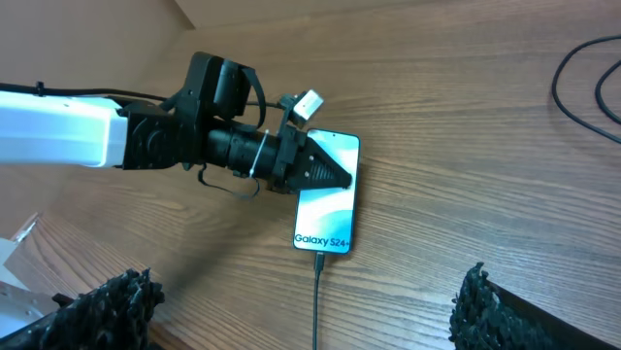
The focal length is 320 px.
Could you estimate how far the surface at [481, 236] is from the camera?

Somewhere near 36.6 centimeters.

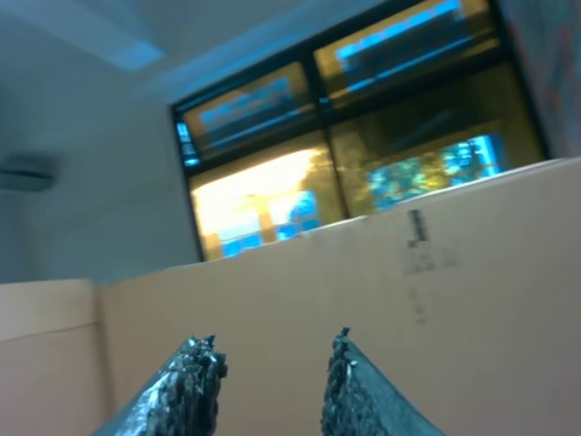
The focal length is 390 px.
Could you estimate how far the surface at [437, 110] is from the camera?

Somewhere near 263.9 centimeters.

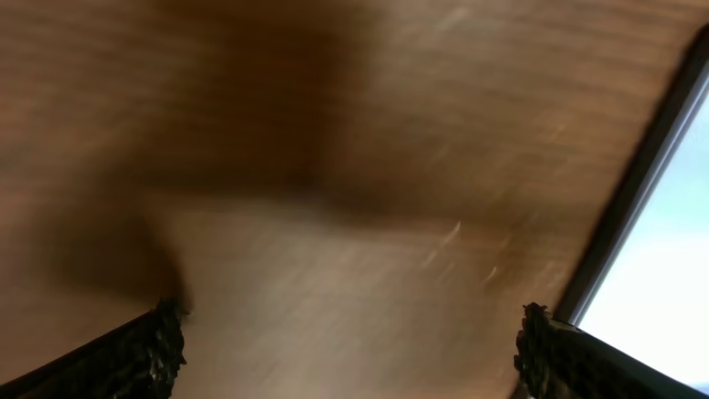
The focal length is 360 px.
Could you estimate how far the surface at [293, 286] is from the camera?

Somewhere near 10.5 centimeters.

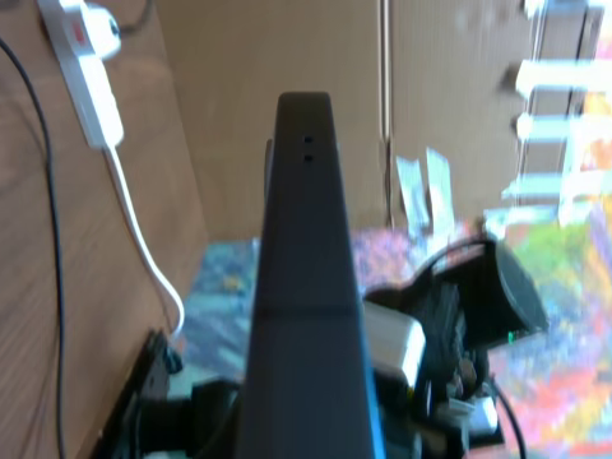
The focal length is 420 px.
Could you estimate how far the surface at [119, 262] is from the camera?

Somewhere near 54.8 centimeters.

